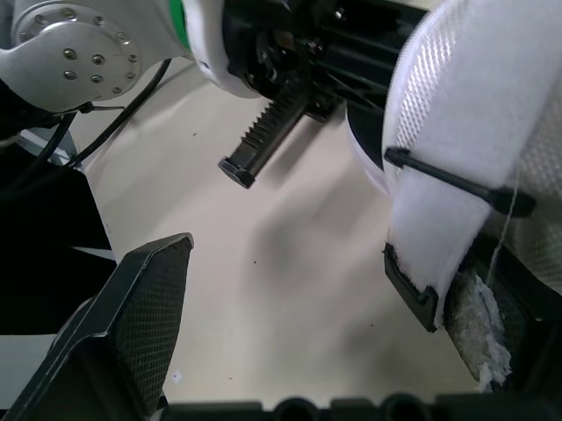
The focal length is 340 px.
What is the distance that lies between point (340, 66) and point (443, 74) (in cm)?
4.3

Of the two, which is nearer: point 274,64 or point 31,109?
point 274,64

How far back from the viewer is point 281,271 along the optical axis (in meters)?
0.141

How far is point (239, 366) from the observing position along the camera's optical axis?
132 millimetres

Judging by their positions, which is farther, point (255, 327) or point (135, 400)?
point (255, 327)

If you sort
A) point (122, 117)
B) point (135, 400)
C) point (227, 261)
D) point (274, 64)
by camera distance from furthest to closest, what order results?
point (122, 117)
point (227, 261)
point (274, 64)
point (135, 400)

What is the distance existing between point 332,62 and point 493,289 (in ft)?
0.248

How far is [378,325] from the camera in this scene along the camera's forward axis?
114mm

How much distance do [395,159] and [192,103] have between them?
0.176 metres

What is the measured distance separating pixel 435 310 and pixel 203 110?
18.2 centimetres

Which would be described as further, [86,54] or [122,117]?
[122,117]

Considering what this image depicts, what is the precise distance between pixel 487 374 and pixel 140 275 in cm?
7.3

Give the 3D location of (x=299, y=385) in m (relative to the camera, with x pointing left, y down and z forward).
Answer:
(-0.006, 0.060, 0.118)

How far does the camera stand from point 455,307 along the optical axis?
73mm

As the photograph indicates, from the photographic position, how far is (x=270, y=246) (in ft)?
0.486

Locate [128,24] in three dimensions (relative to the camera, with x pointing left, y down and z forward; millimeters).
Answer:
(63, -77, 138)

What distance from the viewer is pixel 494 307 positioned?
0.066 meters

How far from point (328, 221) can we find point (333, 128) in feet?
0.151

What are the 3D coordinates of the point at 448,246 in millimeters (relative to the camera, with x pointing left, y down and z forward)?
(-32, 7, 65)

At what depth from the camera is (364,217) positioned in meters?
0.133

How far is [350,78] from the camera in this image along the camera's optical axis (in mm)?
101

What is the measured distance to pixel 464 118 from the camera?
60mm

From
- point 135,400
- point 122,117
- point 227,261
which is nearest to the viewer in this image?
point 135,400
